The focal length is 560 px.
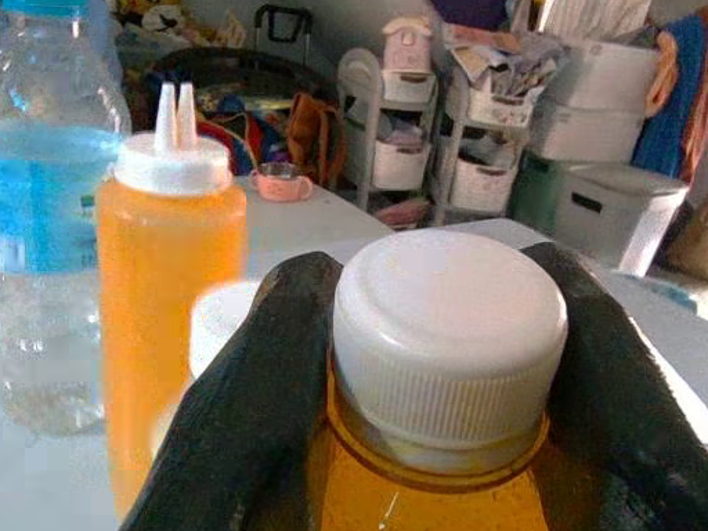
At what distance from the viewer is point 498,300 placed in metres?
0.065

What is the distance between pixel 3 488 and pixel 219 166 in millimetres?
180

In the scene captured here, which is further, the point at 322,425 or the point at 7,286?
the point at 7,286

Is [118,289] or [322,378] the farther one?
[118,289]

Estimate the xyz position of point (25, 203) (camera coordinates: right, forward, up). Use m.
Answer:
(-0.134, 0.232, 0.025)

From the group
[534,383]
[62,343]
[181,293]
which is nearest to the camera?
[534,383]

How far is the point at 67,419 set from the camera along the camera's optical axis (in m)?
0.281

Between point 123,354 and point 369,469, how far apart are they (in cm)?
16.3

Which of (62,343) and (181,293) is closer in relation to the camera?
(181,293)

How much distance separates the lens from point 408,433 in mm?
61

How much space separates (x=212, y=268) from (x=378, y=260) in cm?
13.8

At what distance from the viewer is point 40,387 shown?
0.271 m

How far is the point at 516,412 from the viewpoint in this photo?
2.41 inches

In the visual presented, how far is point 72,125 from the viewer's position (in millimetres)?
232

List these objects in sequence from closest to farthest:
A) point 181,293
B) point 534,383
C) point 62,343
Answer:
point 534,383 < point 181,293 < point 62,343

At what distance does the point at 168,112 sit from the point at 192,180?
2.4cm

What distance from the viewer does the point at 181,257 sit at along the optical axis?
0.190 m

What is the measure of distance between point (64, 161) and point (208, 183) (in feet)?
0.249

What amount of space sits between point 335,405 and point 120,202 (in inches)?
5.87

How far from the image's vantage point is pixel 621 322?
0.068m

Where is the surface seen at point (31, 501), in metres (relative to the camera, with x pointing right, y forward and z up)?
(-0.141, 0.254, -0.103)

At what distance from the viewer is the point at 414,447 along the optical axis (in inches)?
2.47

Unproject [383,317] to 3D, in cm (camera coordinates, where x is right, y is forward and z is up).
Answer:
(0.3, 6.2, -0.6)
